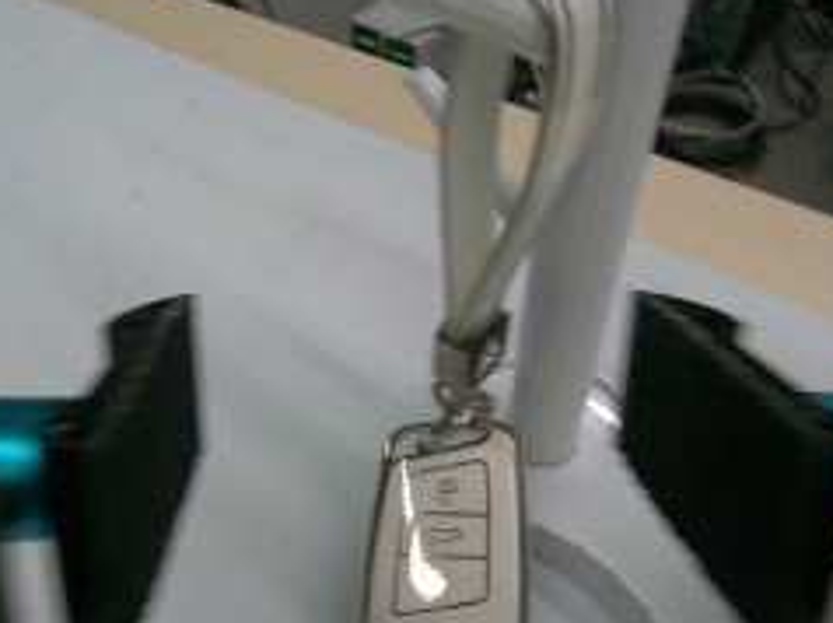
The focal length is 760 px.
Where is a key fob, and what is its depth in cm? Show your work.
Position in the image: (449, 551)
Edge pixels: (369, 561), (523, 561)
Apparent size = 523 − 369 = 154 px
True size ≈ 3.8 cm
Distance from the camera = focal length × true size / apparent size = 760 × 3.8 / 154 = 18.8 cm
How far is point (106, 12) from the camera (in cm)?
49.1
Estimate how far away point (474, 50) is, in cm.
11.8
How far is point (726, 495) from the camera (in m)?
0.084
